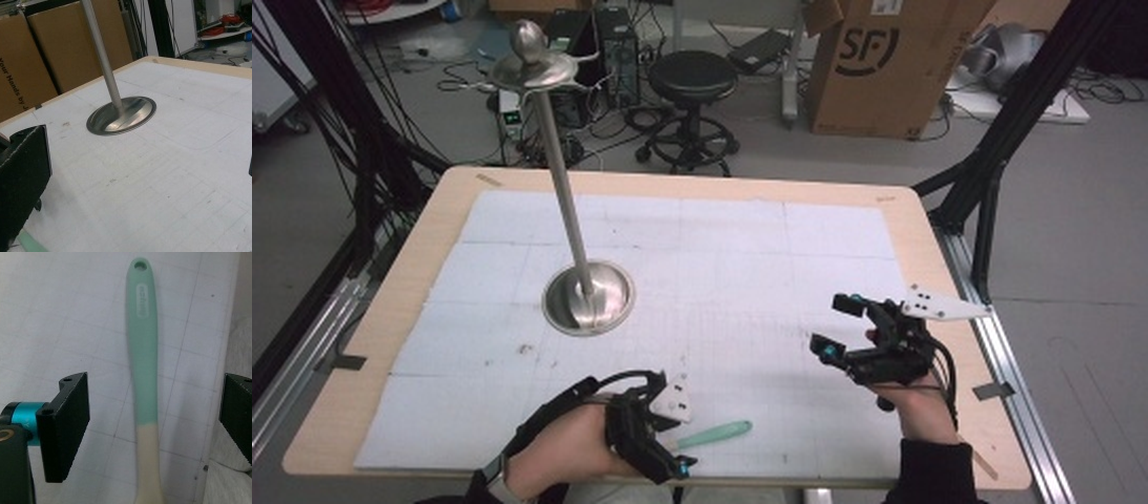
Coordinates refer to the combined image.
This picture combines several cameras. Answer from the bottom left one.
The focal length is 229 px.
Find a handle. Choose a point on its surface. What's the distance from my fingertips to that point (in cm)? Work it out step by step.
Where the fingertips would meet: at (153, 393), depth ~ 11.4 cm
Handle: at (143, 357), depth ~ 13.3 cm
Forward = object depth - fingertip depth = 13.3 - 11.4 = 1.9 cm
Right of the fingertips ~ -0.4 cm
Down from the fingertips ~ -1.9 cm
Straight-line distance = sqrt(forward**2 + right**2 + down**2) = sqrt(1.9**2 + (-0.4)**2 + (-1.9)**2) = 2.7 cm
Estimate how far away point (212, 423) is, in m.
0.12
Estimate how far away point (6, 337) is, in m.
0.13
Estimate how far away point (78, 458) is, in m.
0.12
